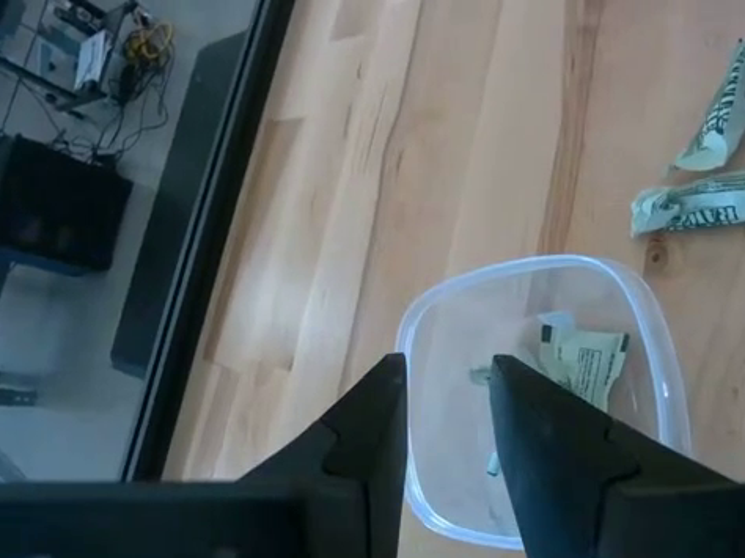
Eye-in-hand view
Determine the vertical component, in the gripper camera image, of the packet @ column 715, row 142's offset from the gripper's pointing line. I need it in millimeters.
Up: 43 mm.
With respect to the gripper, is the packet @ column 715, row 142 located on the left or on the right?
Right.
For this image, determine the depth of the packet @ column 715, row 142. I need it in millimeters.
Approx. 174 mm.
